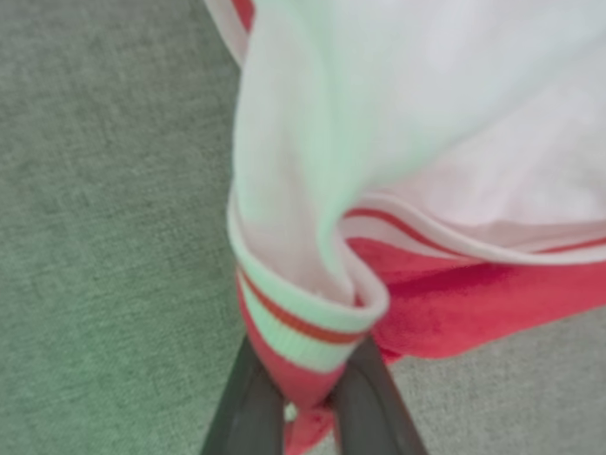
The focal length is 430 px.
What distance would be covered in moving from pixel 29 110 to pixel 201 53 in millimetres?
39

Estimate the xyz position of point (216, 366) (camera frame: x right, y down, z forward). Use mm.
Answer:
(-22, 35, 109)

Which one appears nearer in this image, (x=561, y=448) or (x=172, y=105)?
(x=172, y=105)

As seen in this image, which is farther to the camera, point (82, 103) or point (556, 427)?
point (556, 427)

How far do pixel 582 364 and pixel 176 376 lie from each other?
124 millimetres

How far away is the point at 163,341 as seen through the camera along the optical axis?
0.10 metres

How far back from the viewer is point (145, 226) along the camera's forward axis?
0.10m

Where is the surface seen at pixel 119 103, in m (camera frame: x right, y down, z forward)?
(-0.040, -0.027, 0.092)

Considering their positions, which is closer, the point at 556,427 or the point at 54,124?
the point at 54,124

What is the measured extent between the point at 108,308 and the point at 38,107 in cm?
4.8

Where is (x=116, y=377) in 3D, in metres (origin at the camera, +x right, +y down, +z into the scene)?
(-0.046, 0.037, 0.106)

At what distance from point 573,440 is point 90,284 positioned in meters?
0.16

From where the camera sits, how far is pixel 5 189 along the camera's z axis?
9.2 cm

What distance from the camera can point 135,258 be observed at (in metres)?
0.10

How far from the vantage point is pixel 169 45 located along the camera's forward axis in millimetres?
91

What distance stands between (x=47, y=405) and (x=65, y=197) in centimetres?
5.2

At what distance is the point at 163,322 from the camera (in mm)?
104

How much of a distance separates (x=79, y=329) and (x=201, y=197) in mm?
43

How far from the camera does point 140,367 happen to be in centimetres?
10.6

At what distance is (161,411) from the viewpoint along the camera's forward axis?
11.0cm

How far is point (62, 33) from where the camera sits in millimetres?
87
